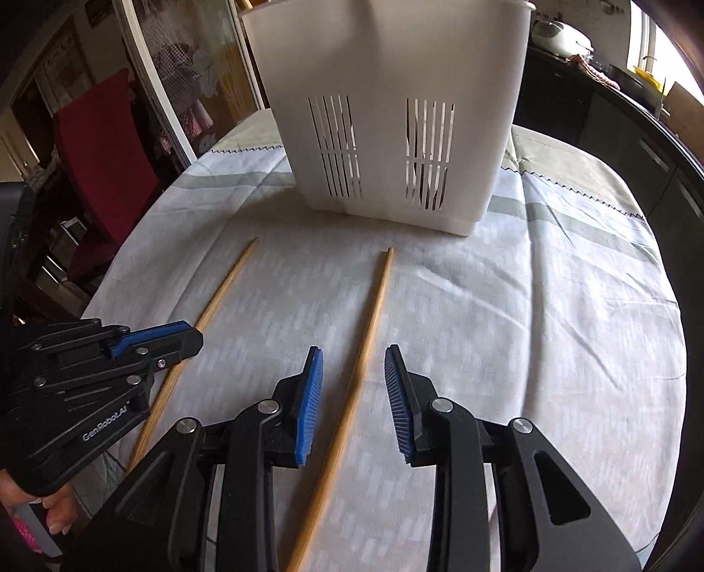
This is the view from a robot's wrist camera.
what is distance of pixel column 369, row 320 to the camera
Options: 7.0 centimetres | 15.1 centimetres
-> 15.1 centimetres
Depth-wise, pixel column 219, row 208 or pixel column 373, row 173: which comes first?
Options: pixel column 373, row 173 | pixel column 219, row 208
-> pixel column 373, row 173
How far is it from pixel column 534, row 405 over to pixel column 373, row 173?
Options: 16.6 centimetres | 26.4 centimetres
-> 16.6 centimetres
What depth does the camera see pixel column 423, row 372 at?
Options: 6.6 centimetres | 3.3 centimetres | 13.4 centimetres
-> 13.4 centimetres
